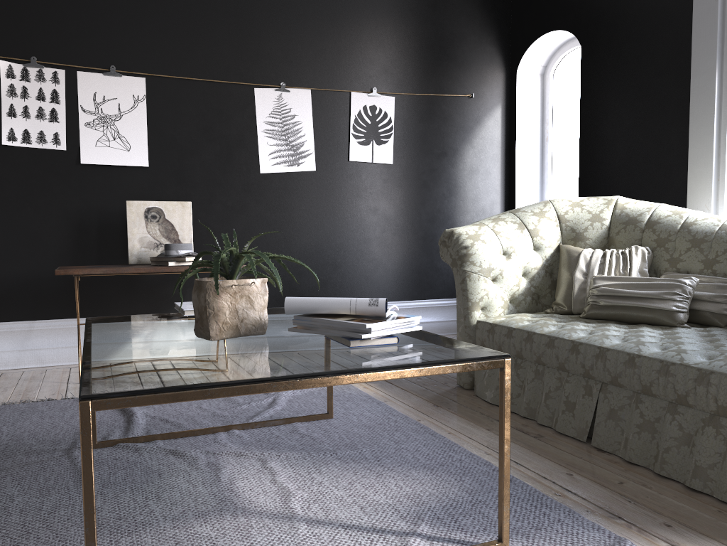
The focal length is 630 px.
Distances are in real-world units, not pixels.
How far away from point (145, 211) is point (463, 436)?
110 inches

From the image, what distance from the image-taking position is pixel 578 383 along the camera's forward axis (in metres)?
2.82

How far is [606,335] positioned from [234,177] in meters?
3.16

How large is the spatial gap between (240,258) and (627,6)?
156 inches

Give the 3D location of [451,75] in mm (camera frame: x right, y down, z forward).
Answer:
(787, -1865, 5602)

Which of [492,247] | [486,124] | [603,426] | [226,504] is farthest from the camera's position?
[486,124]

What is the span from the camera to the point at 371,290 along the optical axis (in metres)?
5.44

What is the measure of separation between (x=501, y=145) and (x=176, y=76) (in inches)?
115

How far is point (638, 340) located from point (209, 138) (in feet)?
11.4

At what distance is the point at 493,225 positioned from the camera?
150 inches

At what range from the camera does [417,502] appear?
2108 millimetres

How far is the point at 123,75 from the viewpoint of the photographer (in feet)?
14.9

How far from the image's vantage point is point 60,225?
14.6 ft

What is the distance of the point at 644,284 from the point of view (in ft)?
10.3

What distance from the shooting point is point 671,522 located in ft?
6.42

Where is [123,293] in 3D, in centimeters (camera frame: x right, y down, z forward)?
(-177, 6, 465)

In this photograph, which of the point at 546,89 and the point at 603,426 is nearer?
the point at 603,426

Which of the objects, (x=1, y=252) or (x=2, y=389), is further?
(x=1, y=252)

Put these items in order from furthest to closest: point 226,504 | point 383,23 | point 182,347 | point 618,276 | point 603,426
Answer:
point 383,23 > point 618,276 > point 603,426 > point 226,504 > point 182,347

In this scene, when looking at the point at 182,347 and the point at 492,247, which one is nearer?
the point at 182,347

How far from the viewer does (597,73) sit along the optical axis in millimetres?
4854

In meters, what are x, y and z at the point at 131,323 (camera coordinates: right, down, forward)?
(-0.89, 0.15, 2.43)

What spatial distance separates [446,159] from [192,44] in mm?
2333
